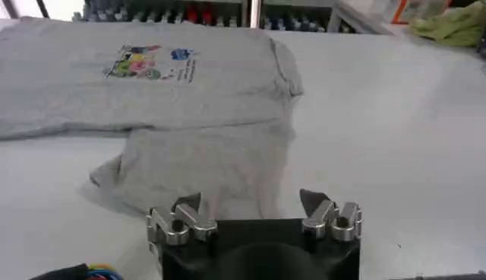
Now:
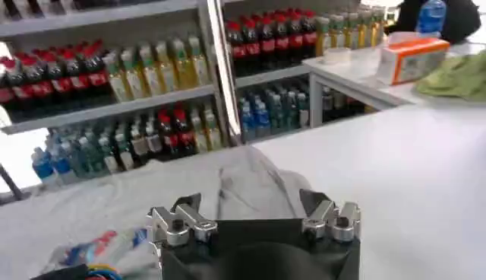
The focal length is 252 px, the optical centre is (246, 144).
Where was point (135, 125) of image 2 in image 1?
[165, 16]
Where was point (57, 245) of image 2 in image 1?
[123, 44]
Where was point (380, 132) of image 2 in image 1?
[357, 43]
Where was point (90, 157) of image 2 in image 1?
hidden
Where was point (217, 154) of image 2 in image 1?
[235, 27]
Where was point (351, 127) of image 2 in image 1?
[339, 36]
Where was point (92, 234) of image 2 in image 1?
[145, 44]
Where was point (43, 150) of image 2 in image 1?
[82, 15]
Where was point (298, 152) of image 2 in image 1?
[293, 39]
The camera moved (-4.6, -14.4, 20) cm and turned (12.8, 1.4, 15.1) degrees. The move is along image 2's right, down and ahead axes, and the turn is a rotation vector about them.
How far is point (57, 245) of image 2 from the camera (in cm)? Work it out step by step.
Match in image 1: (123, 44)
Lens distortion: small
Without the rotation = (123, 44) rotated by (-12.8, -1.4, -15.1) degrees = (107, 138)
Disparity in y = 138 − 245 = -107 px
Pixels from centre = 138 − 144 = -6 px
Depth = (focal length × move down − pixels from centre × move ahead) ÷ disparity = (252 × (-14.4) − (-6) × 20) ÷ (-107) = (-3628.8 − (-120)) ÷ (-107) = -3508.8 ÷ (-107) = 32.8 cm
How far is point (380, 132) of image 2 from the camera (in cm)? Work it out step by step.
Match in image 1: (357, 43)
Lens distortion: small
Without the rotation = (357, 43) rotated by (-12.8, -1.4, -15.1) degrees = (322, 82)
Disparity in x = 322 − 380 = -58 px
Pixels from centre = 322 − 246 = 76 px
Depth = (focal length × move right − pixels from centre × move ahead) ÷ disparity = (252 × (-4.6) − 76 × 20) ÷ (-58) = (-1159.2 − 1520) ÷ (-58) = -2679.2 ÷ (-58) = 46.2 cm
